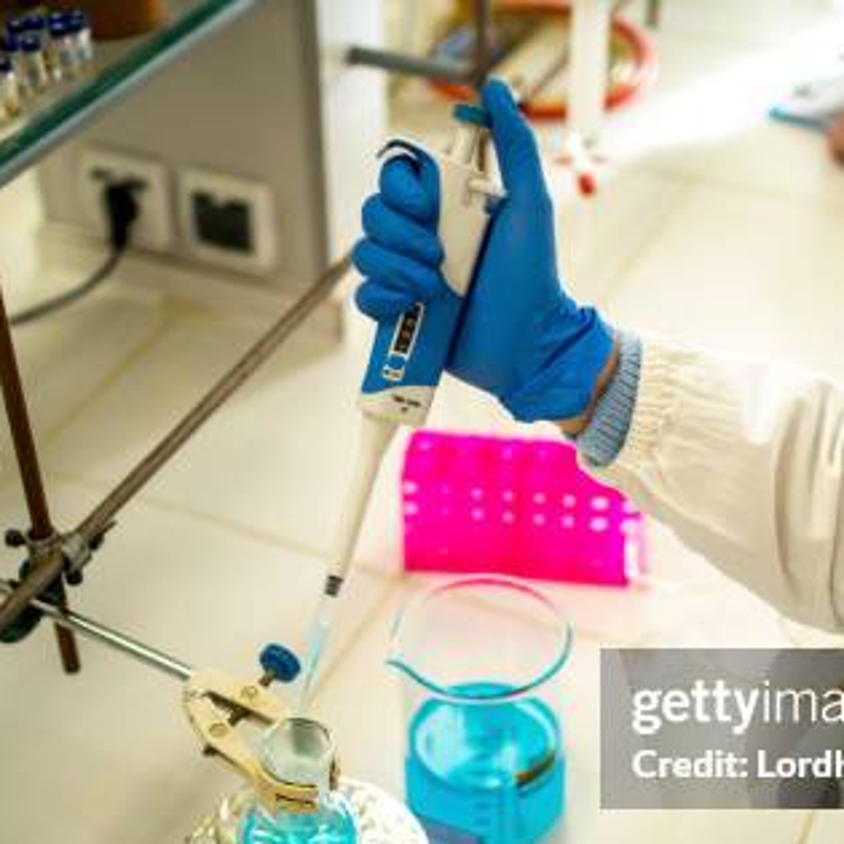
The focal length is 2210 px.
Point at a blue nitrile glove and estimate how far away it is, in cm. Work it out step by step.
Pixel: (505, 288)
Edges: (403, 162), (574, 416)
Size in pixels = √((574 - 403)² + (416 - 162)²) = 306 px
Real size ≈ 15.9 cm
Distance from the camera = focal length × real size / size in pixels = 2210 × 15.9 / 306 = 114.8 cm
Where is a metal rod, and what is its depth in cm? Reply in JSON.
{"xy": [36, 604], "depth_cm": 121.1}
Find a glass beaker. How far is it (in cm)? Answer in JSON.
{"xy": [483, 706], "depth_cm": 124.5}
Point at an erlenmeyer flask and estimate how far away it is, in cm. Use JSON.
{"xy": [301, 839], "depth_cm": 111.1}
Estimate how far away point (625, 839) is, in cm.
122.1
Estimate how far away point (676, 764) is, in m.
1.26
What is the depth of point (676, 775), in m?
1.25
